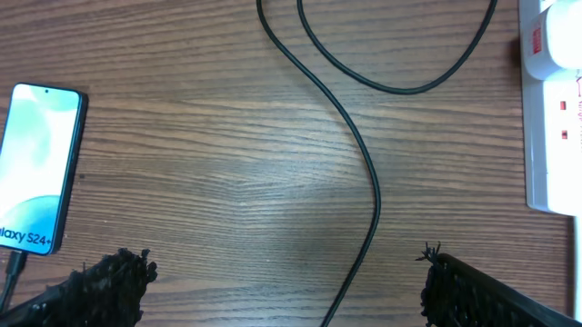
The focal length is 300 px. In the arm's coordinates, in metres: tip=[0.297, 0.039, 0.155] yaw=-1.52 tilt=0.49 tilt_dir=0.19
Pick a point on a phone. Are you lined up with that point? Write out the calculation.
Phone: pixel (47, 109)
Where the gripper would land: (303, 212)
Gap right in the picture ≈ -0.245 m
Gap up in the picture ≈ 0.093 m
Picture right, in the arm's axes = (cos(yaw), sin(yaw)) = (cos(-1.52), sin(-1.52)) = (0.051, -0.999)
Picture up, in the arm's axes = (-sin(yaw), cos(yaw)) = (0.999, 0.051)
Move = gap right * picture right + gap up * picture up = -0.245 * (0.051, -0.999) + 0.093 * (0.999, 0.051) = (0.080, 0.249) m
Target = tip + move = (0.297, 0.039) + (0.080, 0.249) = (0.377, 0.288) m
Length of the move = sqrt(0.080^2 + 0.249^2) = 0.262 m
Lined up (within 0.02 m)? 0.262 >= 0.02, so no
